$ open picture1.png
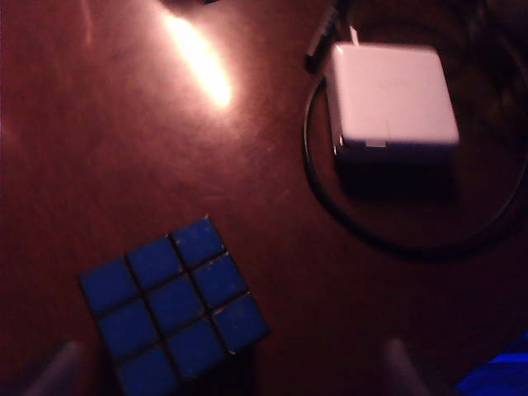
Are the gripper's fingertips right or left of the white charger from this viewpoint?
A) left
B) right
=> A
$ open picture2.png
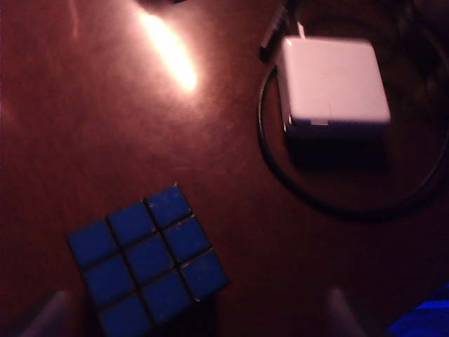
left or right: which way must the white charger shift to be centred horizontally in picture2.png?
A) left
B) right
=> A
